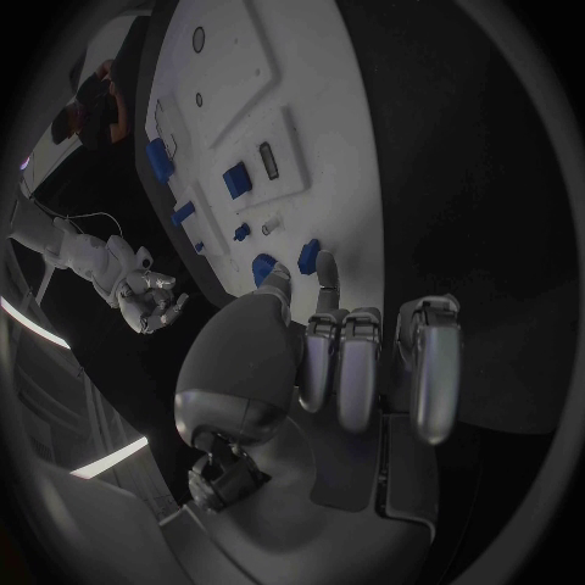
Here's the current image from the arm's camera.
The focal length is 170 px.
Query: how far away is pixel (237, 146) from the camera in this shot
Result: Roughly 11.9 centimetres.
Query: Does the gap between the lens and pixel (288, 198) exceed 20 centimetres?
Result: No.
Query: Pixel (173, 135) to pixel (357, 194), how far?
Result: Roughly 22.8 centimetres.
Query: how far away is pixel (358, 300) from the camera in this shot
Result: Roughly 15.7 centimetres.
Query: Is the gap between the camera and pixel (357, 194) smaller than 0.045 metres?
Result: No.
